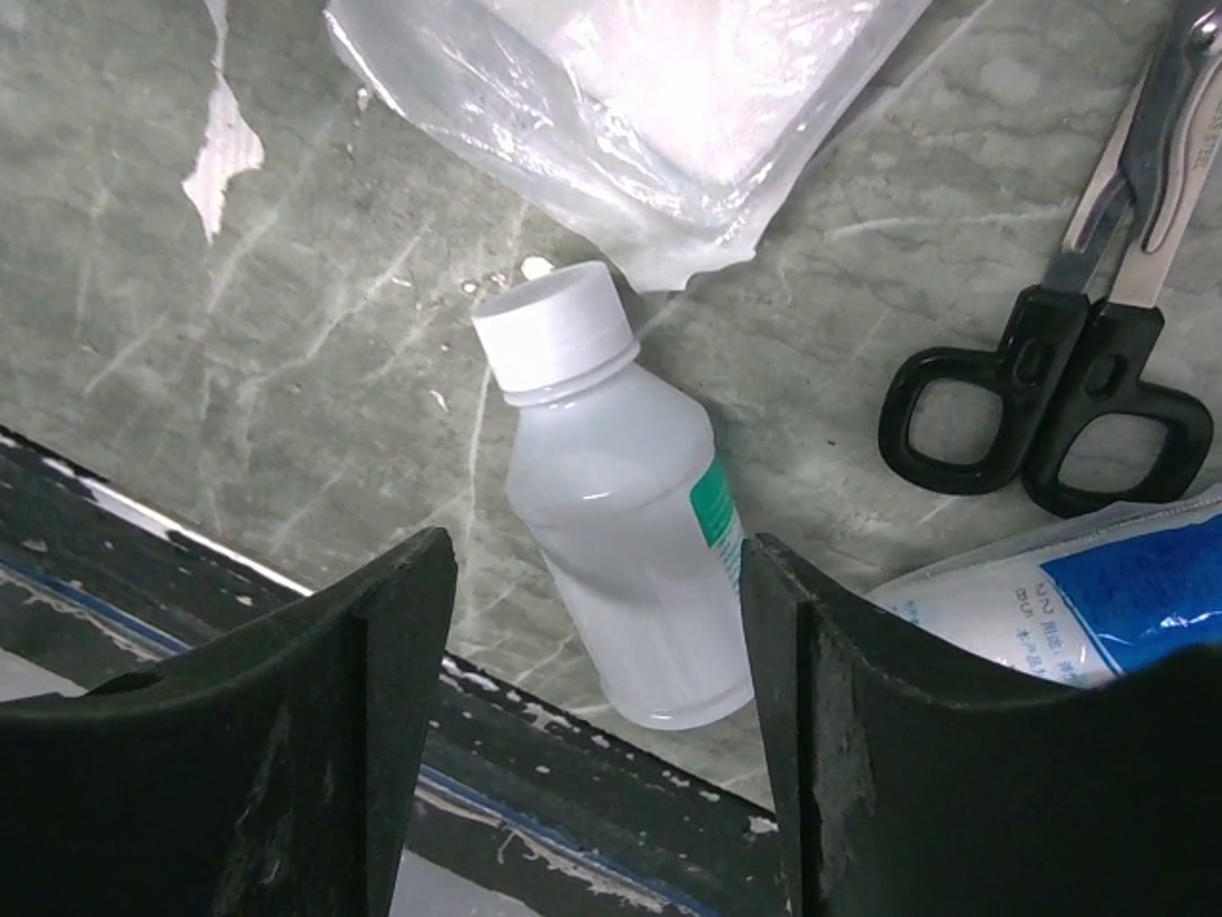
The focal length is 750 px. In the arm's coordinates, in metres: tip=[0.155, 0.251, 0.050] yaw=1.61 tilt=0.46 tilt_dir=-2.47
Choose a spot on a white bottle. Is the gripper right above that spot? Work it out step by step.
White bottle: pixel (621, 535)
Where the gripper would land: (609, 537)
Gap right in the picture ~ 0.002 m
Gap up in the picture ~ 0.002 m
Picture right, in the arm's axes = (cos(yaw), sin(yaw)) = (cos(1.61), sin(1.61)) = (-0.039, 0.999)
Picture up, in the arm's axes = (-sin(yaw), cos(yaw)) = (-0.999, -0.039)
Move = gap right * picture right + gap up * picture up = 0.002 * (-0.039, 0.999) + 0.002 * (-0.999, -0.039) = (-0.002, 0.002) m
Goal = tip + move = (0.155, 0.251) + (-0.002, 0.002) = (0.153, 0.253) m
Length of the move = sqrt((-0.002)**2 + 0.002**2) = 0.003 m
Lined up (within 0.02 m)? 0.003 < 0.02, so yes
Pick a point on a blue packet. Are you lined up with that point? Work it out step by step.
Blue packet: pixel (1089, 602)
Where the gripper would land: (609, 537)
Gap right in the picture ~ 0.093 m
Gap up in the picture ~ -0.009 m
Picture right, in the arm's axes = (cos(yaw), sin(yaw)) = (cos(1.61), sin(1.61)) = (-0.039, 0.999)
Picture up, in the arm's axes = (-sin(yaw), cos(yaw)) = (-0.999, -0.039)
Move = gap right * picture right + gap up * picture up = 0.093 * (-0.039, 0.999) + (-0.009) * (-0.999, -0.039) = (0.005, 0.093) m
Goal = tip + move = (0.155, 0.251) + (0.005, 0.093) = (0.160, 0.344) m
Length of the move = sqrt(0.005**2 + 0.093**2) = 0.093 m
Lined up (within 0.02 m)? 0.093 >= 0.02, so no
